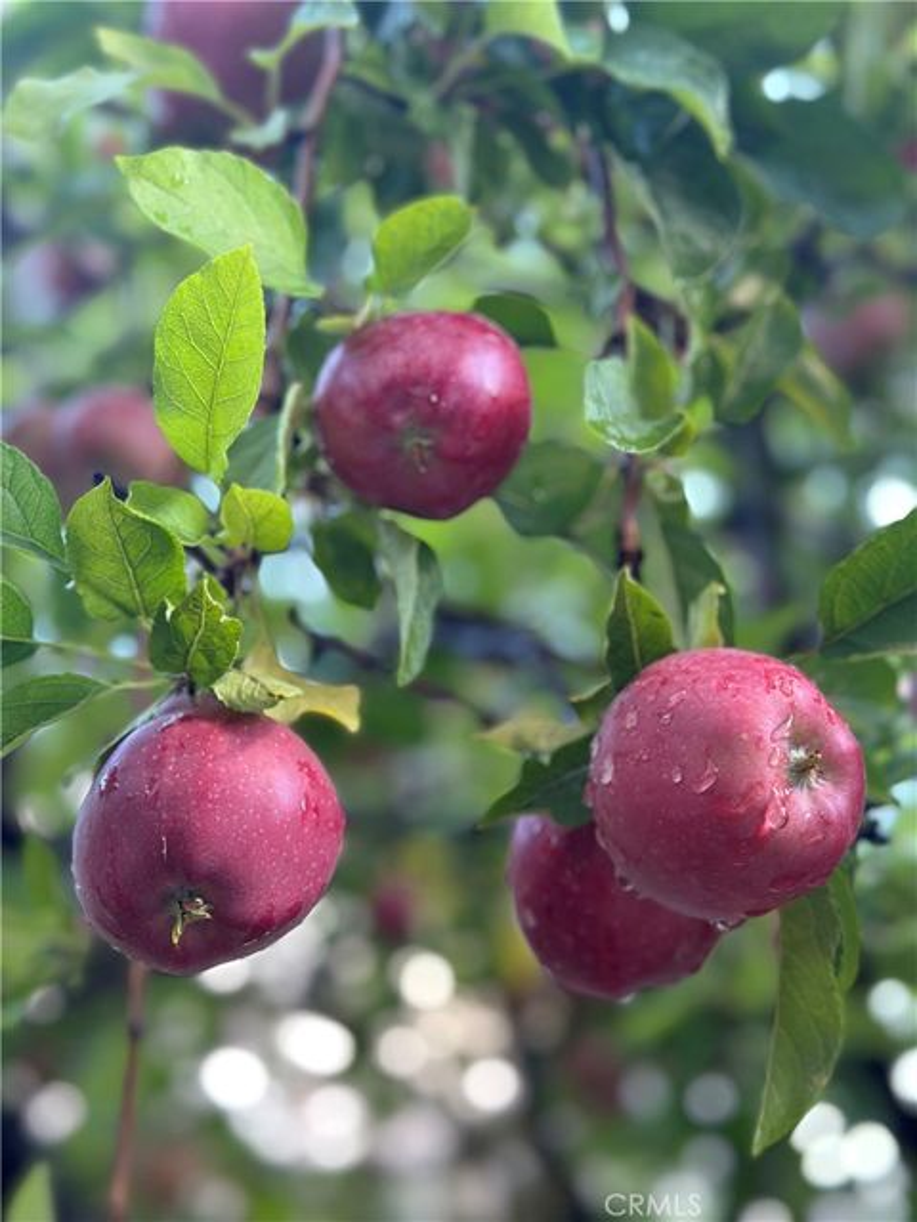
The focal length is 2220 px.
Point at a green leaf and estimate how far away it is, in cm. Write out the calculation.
Pixel: (803, 1016)
Endpoints: (778, 1140), (822, 888)
Apparent span = sqrt((822 - 778)^2 + (1140 - 888)^2) = 256 px
Actual span ≈ 6.8 cm
Distance from the camera = focal length * actual span / apparent span = 2220 * 6.8 / 256 = 59.0 cm
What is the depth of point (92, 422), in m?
0.885
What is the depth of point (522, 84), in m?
0.750
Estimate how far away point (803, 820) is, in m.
0.549
